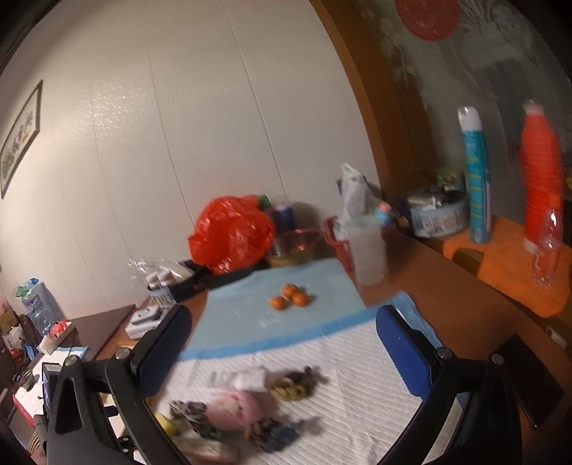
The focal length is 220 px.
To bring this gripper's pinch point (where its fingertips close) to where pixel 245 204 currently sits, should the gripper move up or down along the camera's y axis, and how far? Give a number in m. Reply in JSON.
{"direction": "up", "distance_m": 0.150}

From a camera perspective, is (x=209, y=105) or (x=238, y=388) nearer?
(x=238, y=388)

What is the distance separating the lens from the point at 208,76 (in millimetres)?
666

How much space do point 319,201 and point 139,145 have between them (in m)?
0.81

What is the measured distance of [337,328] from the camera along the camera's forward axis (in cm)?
36.9

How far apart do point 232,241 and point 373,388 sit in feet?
1.71

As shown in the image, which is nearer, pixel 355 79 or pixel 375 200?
pixel 375 200

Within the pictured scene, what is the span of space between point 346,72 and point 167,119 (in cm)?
75.3

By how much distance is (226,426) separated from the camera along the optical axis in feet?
0.67

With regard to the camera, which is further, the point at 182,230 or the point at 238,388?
the point at 182,230

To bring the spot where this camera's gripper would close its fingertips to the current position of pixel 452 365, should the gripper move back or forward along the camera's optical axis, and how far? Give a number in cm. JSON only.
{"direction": "back", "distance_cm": 7.6}

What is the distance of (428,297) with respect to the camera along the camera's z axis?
349 millimetres

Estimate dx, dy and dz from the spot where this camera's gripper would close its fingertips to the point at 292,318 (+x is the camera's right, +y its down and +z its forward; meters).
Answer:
(0.017, 0.124, 0.315)

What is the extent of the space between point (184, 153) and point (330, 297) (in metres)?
0.75

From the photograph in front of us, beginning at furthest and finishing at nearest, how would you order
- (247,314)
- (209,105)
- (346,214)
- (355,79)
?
(209,105) → (355,79) → (346,214) → (247,314)

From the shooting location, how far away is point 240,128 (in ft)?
2.46

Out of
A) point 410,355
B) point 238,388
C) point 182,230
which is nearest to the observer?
point 410,355

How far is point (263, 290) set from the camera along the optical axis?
58.1 cm

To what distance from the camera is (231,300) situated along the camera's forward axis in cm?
57.9

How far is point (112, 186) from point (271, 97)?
805mm

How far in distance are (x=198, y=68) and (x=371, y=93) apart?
2.267 feet

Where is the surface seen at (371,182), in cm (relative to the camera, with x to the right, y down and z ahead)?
(35.9, -24.1, 83.3)

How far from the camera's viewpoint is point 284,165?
0.80m

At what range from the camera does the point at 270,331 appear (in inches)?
16.69

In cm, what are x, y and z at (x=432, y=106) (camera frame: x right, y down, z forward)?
(59.9, -54.7, 61.2)

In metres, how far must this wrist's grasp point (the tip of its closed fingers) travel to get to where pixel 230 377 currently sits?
0.23

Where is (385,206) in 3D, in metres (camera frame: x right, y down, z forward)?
(0.238, -0.084, 0.478)
